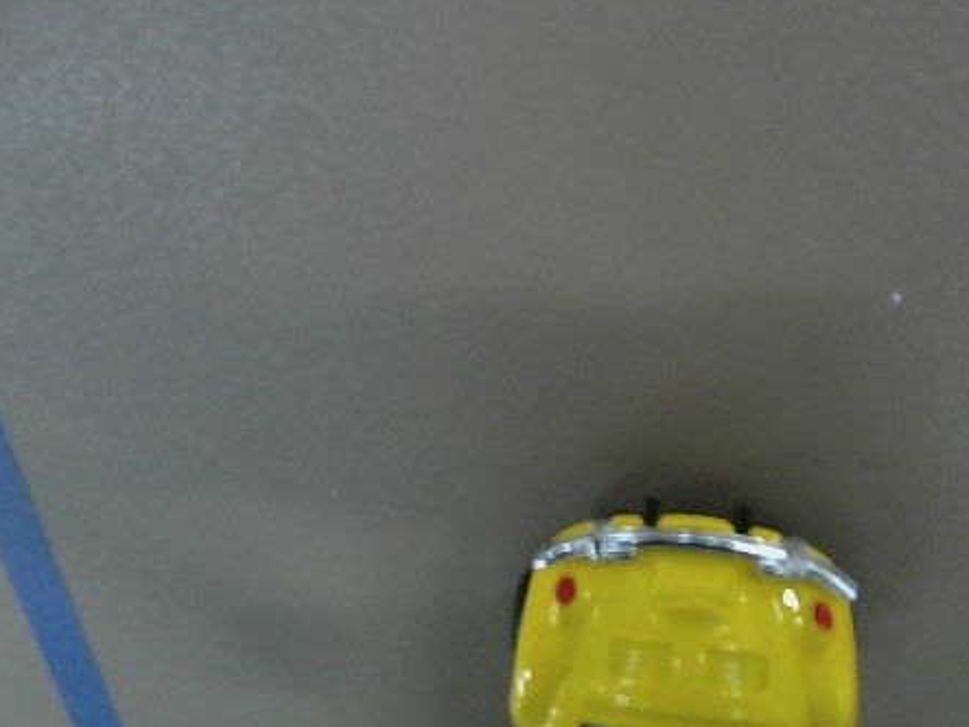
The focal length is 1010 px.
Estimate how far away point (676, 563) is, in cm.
13.3
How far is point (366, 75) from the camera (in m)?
0.124
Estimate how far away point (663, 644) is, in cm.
13.0
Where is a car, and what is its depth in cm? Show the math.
Position in the image: (683, 693)
Edge pixels: (512, 668), (856, 668)
Span in the image = 856 - 512 = 344 px
Physical span ≈ 4.6 cm
Depth = focal length · physical span / span in the image = 1010 · 4.6 / 344 = 13.5 cm
